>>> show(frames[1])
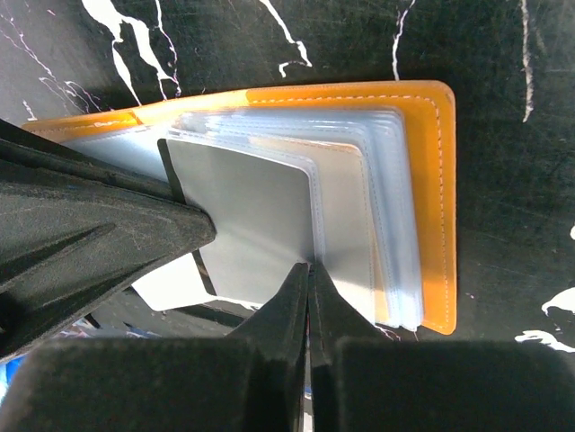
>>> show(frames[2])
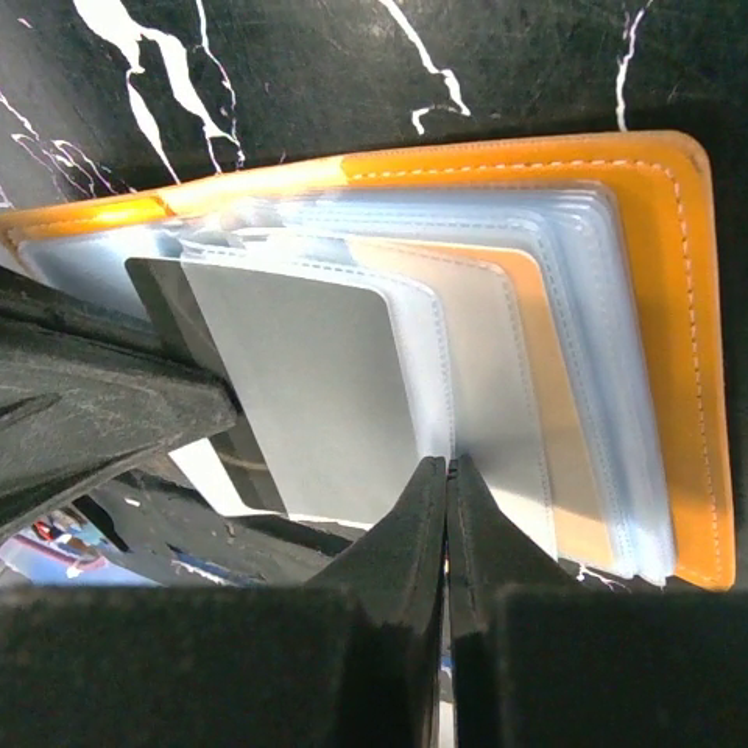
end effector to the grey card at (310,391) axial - 0.01 m
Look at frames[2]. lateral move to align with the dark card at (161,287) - 0.06 m left
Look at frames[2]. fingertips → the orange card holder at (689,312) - 0.07 m
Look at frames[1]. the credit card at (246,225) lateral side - Left
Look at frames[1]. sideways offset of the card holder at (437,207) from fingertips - 0.04 m right
